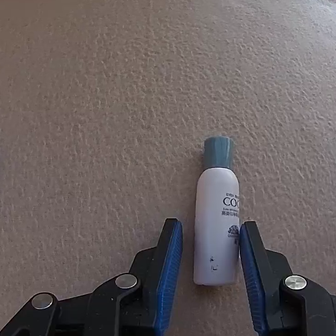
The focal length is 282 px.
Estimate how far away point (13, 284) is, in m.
0.096
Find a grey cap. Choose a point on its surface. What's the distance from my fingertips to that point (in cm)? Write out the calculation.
Where the fingertips would meet: at (210, 226), depth ≈ 13.1 cm
Grey cap: at (218, 153), depth ≈ 13.9 cm
Ahead = object depth - fingertip depth = 13.9 - 13.1 = 0.8 cm
Right of the fingertips ≈ 0.4 cm
Down from the fingertips ≈ -3.5 cm
Straight-line distance = √(ahead² + right² + down²) = √(0.8² + 0.4² + (-3.5)²) = 3.6 cm
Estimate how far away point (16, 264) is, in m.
0.100
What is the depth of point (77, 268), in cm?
11.0
